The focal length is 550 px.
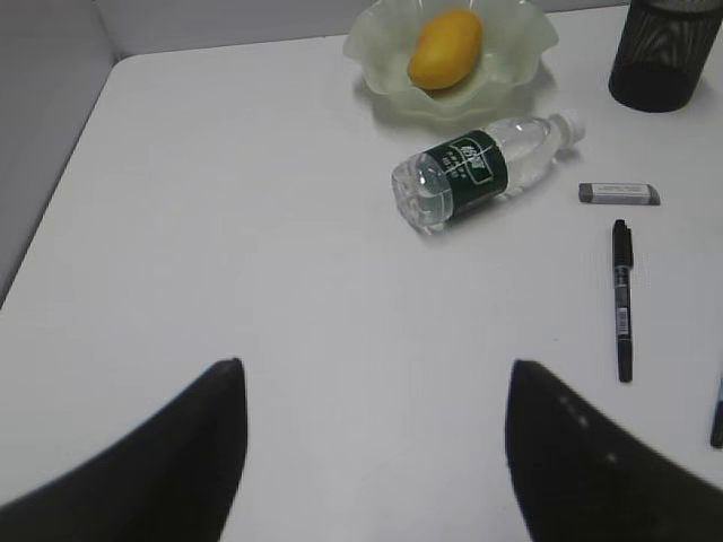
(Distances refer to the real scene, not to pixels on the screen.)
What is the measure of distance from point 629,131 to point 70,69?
558mm

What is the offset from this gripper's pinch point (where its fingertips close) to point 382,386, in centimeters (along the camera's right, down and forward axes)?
(1.1, 5.6, 25.6)

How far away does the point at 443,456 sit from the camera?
34.2 centimetres

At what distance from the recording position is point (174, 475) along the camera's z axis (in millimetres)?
82

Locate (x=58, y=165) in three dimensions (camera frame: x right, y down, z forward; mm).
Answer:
(-296, -84, 546)

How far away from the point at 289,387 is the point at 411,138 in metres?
0.279

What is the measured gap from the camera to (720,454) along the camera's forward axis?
1.083ft

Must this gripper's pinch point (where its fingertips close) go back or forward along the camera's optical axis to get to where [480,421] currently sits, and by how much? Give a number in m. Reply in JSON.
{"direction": "forward", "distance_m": 0.234}

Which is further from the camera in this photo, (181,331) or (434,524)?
(181,331)

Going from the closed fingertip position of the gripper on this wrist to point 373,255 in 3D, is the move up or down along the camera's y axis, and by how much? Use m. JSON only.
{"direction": "up", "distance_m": 0.032}

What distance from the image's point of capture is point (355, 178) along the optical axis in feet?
1.685

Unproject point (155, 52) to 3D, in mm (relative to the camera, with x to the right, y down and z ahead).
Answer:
(-255, -246, 692)

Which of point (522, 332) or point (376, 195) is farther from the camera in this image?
point (376, 195)

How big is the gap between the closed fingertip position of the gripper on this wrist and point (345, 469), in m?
0.243

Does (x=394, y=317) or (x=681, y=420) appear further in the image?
(x=394, y=317)

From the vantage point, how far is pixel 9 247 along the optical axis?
47.0 cm

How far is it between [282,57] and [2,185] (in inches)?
13.17

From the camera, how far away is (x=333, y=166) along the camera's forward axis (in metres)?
0.527

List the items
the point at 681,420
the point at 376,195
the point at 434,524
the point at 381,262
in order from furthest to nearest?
the point at 376,195
the point at 381,262
the point at 681,420
the point at 434,524

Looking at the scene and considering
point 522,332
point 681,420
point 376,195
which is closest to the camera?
point 681,420

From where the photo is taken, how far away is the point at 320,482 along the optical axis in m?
0.339

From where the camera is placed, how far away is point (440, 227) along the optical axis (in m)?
0.465

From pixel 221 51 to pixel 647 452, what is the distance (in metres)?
0.694

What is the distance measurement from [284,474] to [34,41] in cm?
45.4

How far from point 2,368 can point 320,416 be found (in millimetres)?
241

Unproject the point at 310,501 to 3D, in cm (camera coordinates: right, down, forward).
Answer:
(-3.1, 14.9, 33.2)

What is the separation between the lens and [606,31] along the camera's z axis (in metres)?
0.637
